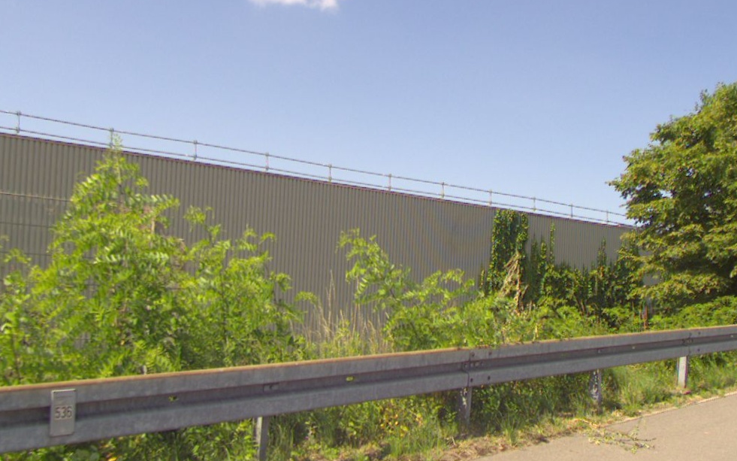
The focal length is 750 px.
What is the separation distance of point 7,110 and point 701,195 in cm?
2057

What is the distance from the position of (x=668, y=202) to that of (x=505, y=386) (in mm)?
17394

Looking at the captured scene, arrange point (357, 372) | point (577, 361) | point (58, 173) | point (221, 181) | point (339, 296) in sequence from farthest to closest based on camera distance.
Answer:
point (339, 296), point (221, 181), point (58, 173), point (577, 361), point (357, 372)

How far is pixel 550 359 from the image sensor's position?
660cm

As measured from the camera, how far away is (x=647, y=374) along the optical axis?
8.48m

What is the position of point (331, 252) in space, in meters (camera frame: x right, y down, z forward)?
(-1.55, 0.88, 30.79)

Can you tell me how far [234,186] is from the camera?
2829cm

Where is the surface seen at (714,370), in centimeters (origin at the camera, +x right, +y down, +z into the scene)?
(435, 170, 948)

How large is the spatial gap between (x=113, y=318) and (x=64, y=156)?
70.8 ft

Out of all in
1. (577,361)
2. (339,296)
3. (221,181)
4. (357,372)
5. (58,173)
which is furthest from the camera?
(339,296)

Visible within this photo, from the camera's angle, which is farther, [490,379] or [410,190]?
[410,190]

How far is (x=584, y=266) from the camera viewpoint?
40.4 meters

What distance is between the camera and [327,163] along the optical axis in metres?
31.2

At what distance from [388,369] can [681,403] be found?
403 centimetres

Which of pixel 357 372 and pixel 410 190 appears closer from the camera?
pixel 357 372

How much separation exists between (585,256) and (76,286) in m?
37.9

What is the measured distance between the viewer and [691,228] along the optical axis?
18.8 m

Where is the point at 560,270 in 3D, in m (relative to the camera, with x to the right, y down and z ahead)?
(9.97, 2.04, 39.15)

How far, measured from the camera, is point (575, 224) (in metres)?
40.1

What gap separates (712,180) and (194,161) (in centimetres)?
1721

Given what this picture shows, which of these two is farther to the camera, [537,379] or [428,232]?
[428,232]

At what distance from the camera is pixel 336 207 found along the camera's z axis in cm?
3096

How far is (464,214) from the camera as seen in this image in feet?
116
